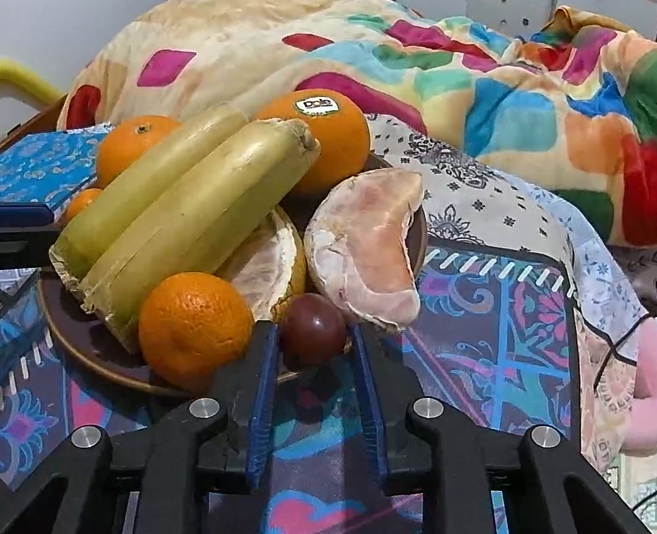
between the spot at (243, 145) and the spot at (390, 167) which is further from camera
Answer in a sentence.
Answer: Of the spot at (243, 145) and the spot at (390, 167), the one sitting further away is the spot at (390, 167).
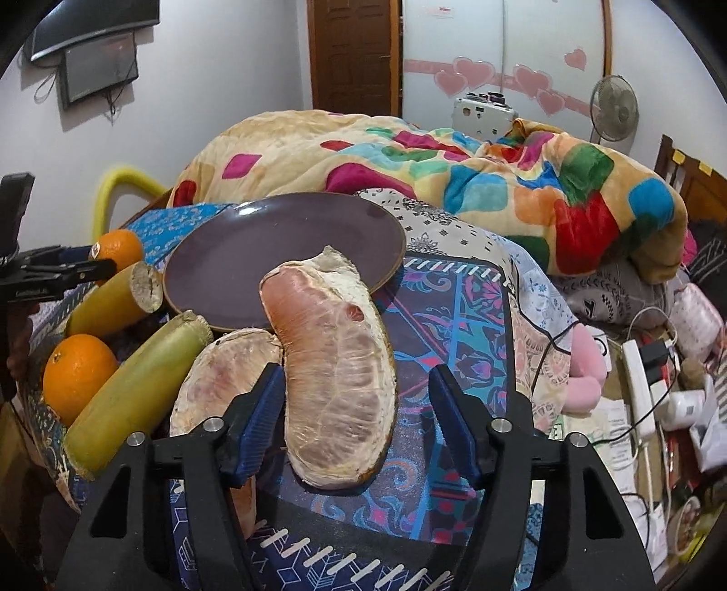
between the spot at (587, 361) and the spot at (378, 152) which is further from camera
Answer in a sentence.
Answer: Of the spot at (587, 361) and the spot at (378, 152), the one sitting further away is the spot at (378, 152).
